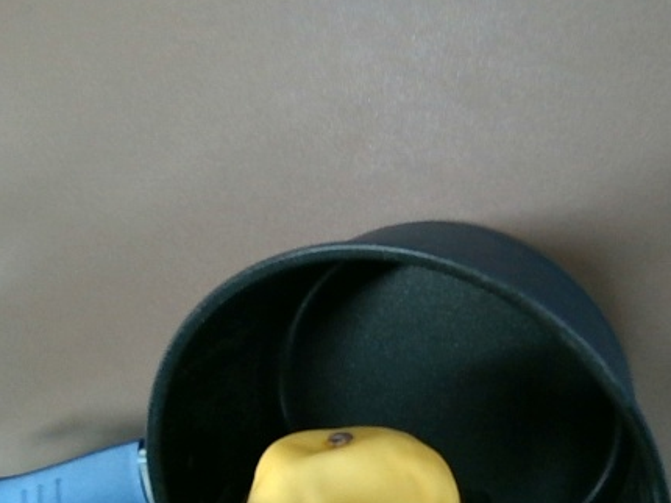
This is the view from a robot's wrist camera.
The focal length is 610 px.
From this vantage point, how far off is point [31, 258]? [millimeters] Roughly 340 mm from the viewpoint.
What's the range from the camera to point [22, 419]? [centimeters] The depth is 36.9 cm.
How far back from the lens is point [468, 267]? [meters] Roughly 0.156 m from the viewpoint.
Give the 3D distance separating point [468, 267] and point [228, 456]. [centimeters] My estimate is 14.2 cm.
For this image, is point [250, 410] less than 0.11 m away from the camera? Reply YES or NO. NO
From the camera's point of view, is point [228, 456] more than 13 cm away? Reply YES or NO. YES
